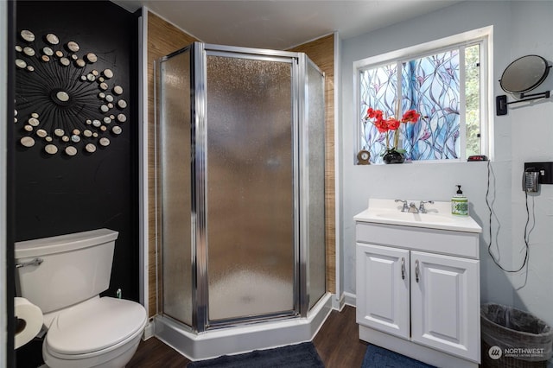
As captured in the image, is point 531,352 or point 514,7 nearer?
point 531,352

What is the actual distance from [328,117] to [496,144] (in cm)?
119

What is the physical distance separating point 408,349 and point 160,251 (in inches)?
71.9

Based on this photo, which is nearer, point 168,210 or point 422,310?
point 422,310

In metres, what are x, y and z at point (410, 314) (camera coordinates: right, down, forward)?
(0.84, 0.81, 1.47)

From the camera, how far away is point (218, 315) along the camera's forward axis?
1.60 m

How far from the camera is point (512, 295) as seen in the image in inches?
60.8

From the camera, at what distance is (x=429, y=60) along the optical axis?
196 centimetres

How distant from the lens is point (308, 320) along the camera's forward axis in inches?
66.6

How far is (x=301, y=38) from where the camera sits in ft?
7.11

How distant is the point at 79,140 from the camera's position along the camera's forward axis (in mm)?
1479

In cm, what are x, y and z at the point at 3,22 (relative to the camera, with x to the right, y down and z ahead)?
(-41, -24, 36)

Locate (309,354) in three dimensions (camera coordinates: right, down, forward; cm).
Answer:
(21, 110, 153)

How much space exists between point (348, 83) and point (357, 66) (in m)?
0.20

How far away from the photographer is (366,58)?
2076 mm

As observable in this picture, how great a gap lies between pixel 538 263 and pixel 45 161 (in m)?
2.99

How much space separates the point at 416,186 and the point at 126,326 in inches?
82.8

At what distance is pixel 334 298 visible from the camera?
2082 millimetres

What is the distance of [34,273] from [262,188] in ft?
4.32

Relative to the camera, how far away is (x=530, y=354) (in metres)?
1.26

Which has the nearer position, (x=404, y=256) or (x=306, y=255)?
(x=404, y=256)
